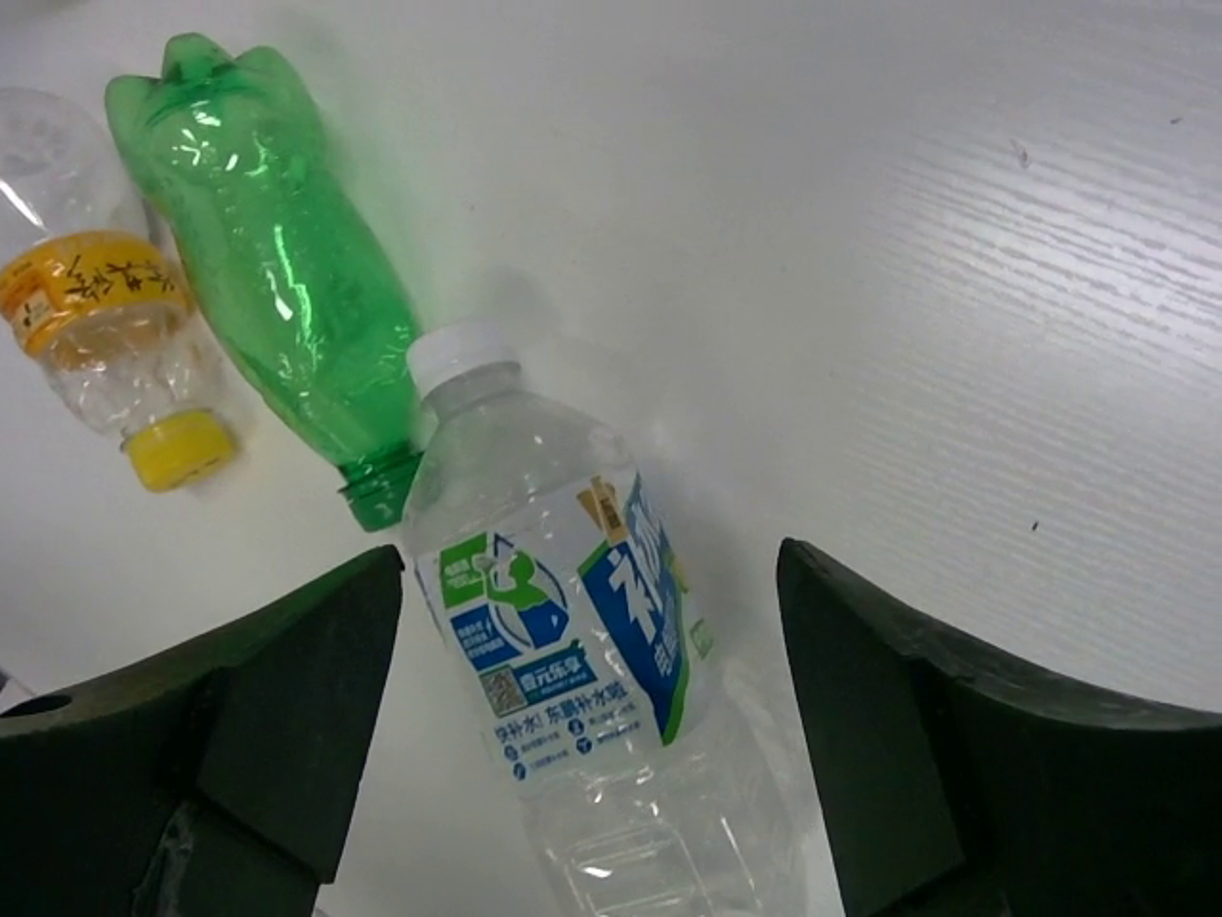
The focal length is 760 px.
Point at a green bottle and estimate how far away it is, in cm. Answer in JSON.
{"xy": [268, 249], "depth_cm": 22.8}
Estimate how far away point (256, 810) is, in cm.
9.0
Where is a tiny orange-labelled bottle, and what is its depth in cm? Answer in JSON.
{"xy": [105, 316], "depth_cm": 26.0}
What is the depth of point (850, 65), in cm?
21.2
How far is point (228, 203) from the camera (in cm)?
22.5
